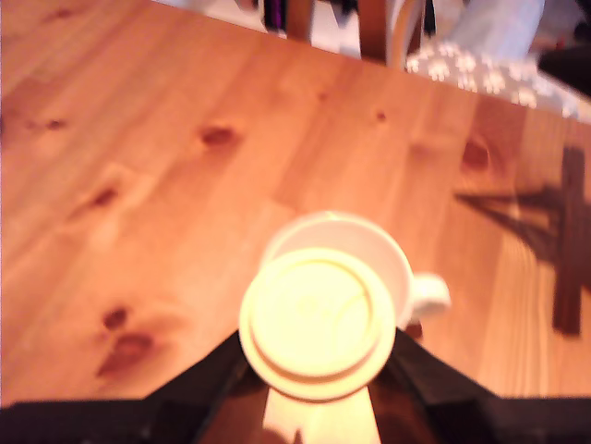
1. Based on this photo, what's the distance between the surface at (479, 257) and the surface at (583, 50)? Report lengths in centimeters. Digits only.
15.1
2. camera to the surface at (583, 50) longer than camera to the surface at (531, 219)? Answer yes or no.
no
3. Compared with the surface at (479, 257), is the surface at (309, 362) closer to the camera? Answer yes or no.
yes
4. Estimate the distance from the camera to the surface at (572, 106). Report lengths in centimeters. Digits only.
61.2
